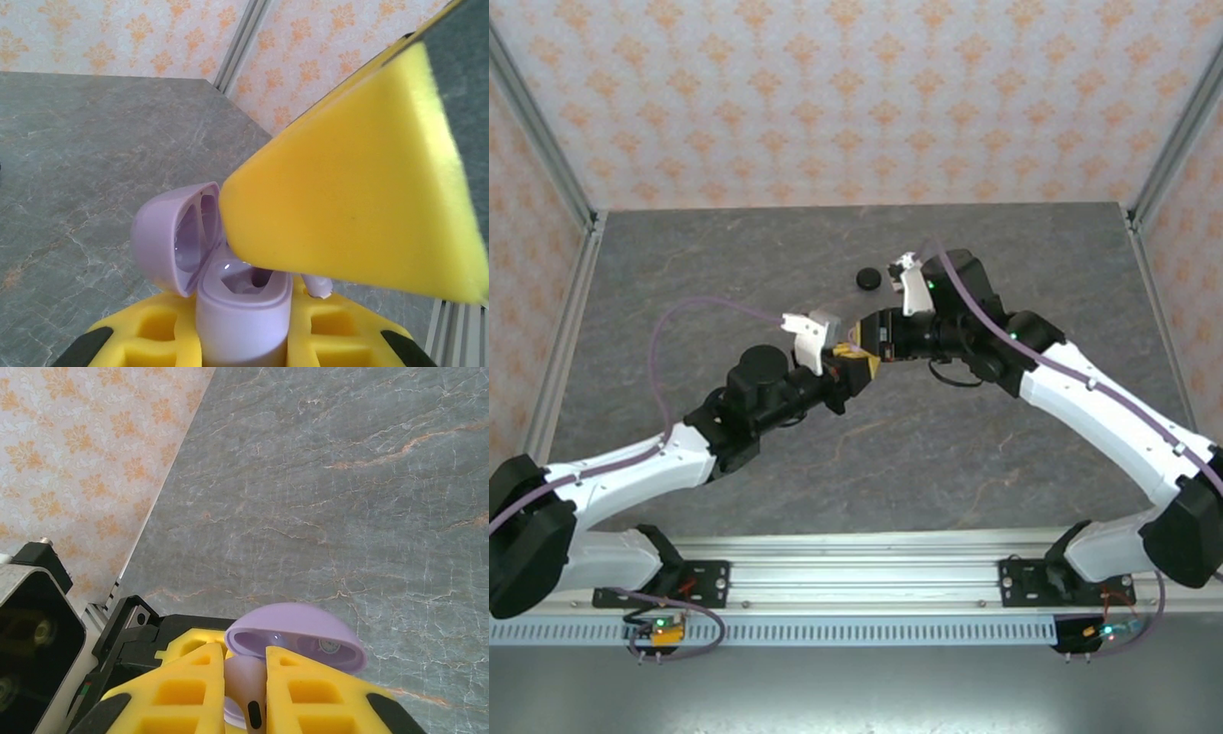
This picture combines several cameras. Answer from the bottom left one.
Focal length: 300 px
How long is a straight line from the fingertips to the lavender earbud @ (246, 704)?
0.019 m
